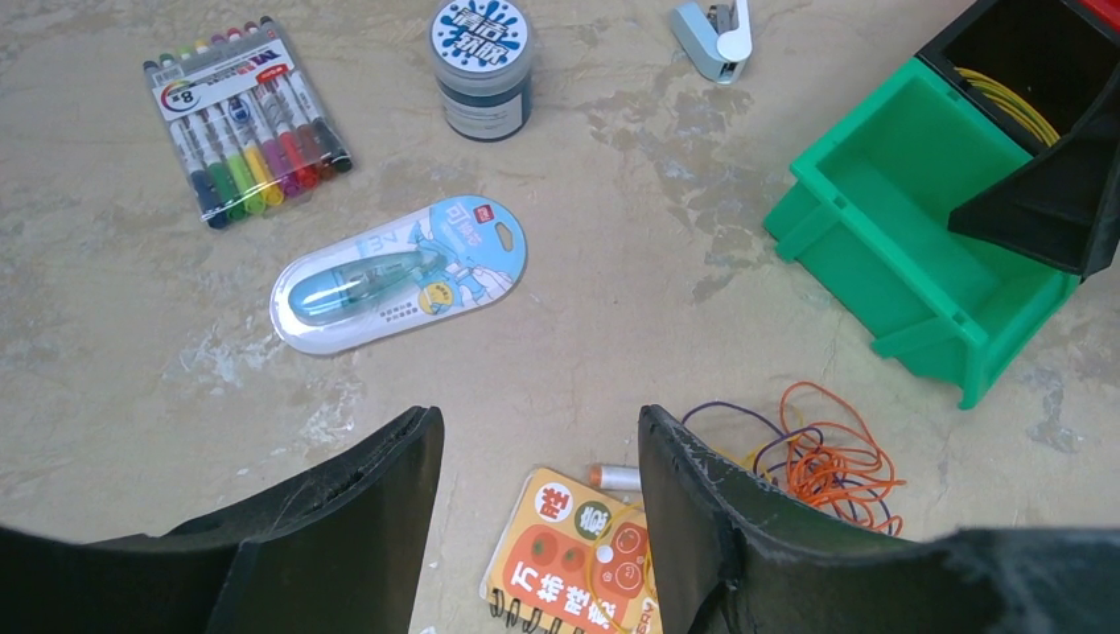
From this photo, how wide is the marker pack seen at (250,126)? Answer: 3.8 inches.
the depth at the marker pack seen at (250,126)? Answer: 15.2 inches.
Give me the range from the camera to the small notebook. Answer: 12.5 inches.
Checking: how far is the marker pack seen at (250,126) from the small notebook seen at (538,595)? Answer: 14.1 inches.
